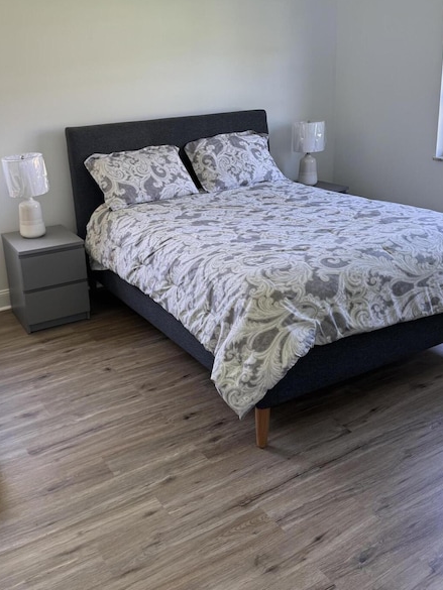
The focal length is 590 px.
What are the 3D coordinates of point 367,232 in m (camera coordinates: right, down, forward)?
(0.69, -0.30, 2.85)

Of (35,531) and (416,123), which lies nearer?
(35,531)

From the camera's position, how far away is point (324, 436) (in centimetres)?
253

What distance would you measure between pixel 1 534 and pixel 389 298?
1.74 metres

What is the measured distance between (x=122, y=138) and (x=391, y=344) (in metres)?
2.25

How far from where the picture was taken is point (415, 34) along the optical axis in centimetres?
420

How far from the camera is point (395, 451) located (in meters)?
2.43

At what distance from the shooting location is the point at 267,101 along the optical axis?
460 centimetres

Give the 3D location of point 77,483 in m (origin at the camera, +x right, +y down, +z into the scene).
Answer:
(-0.55, 0.71, 2.26)

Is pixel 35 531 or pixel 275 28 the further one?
pixel 275 28

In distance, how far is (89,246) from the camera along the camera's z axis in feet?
12.2

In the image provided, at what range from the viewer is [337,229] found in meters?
2.94

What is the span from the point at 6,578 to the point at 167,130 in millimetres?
2991

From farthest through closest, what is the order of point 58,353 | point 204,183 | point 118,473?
1. point 204,183
2. point 58,353
3. point 118,473

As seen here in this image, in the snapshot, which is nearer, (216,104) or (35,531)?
(35,531)

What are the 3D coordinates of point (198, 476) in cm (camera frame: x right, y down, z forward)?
(-9, 69, 229)

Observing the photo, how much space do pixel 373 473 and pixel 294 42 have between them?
3494 mm

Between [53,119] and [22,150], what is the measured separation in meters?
0.29

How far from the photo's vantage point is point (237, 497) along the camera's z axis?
2.18 m

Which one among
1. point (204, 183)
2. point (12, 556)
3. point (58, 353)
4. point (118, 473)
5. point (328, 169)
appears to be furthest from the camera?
point (328, 169)

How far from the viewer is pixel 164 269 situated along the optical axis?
9.31ft

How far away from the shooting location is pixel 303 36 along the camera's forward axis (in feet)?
15.1

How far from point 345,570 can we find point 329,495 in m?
0.33
